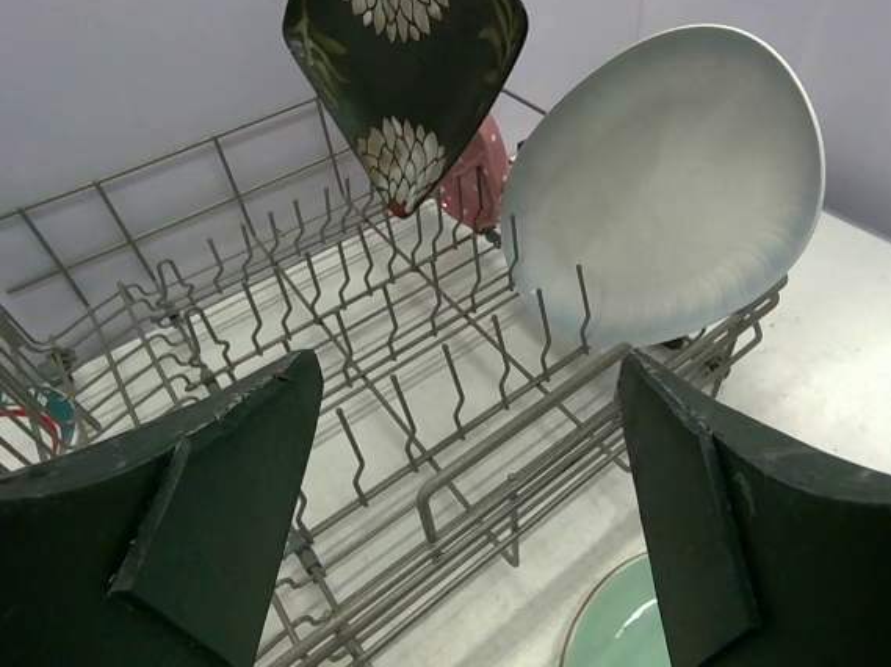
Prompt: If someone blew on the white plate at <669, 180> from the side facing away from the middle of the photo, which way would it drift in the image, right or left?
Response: Left.

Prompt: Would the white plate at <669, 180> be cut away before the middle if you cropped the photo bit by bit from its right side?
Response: Yes.

